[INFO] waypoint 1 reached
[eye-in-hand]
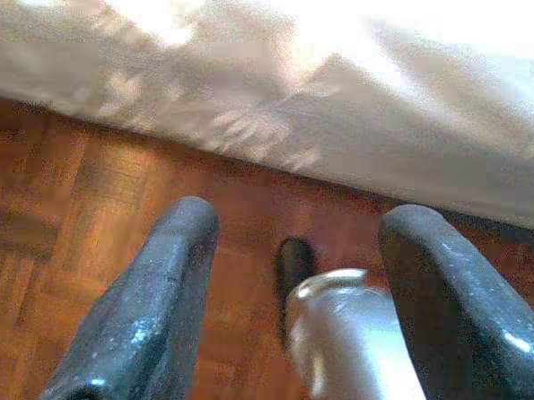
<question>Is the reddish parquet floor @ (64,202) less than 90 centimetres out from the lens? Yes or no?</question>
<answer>Yes</answer>
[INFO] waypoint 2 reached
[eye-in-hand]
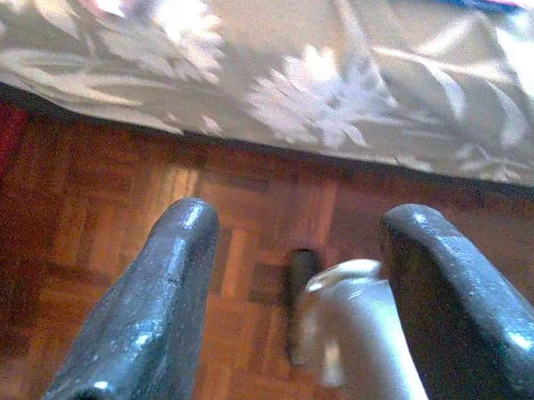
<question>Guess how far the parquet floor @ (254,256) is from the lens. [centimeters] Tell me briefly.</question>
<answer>71.3 centimetres from the camera.</answer>
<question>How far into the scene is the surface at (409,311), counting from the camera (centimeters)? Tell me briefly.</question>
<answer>The surface at (409,311) sits about 8.6 centimetres away.</answer>
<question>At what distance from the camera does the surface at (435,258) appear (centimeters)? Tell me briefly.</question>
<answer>That's 7.2 centimetres.</answer>
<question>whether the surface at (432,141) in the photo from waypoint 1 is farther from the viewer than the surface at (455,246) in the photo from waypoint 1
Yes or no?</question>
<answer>Yes</answer>
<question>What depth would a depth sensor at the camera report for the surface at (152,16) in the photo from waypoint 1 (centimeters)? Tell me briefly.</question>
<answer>Approximately 26.7 centimetres.</answer>
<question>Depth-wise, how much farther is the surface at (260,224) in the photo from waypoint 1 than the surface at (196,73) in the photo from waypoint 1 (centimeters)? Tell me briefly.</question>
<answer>It's 38.5 centimetres deeper.</answer>
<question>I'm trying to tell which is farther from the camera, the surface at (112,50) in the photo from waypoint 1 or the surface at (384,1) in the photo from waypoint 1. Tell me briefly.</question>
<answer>The surface at (112,50) in the photo from waypoint 1, by depth.</answer>
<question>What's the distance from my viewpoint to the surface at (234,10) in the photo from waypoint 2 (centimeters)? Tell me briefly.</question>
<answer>I'd estimate 28.1 centimetres.</answer>
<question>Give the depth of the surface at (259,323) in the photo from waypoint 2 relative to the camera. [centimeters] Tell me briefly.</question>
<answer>Its depth is about 70.8 centimetres.</answer>
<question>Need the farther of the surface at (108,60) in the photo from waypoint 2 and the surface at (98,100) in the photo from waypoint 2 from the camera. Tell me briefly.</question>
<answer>The surface at (98,100) in the photo from waypoint 2 lies farther out.</answer>
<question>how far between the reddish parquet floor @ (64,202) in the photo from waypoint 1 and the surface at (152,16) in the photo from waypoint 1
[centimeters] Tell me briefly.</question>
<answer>Best guess: 53.5 centimetres.</answer>
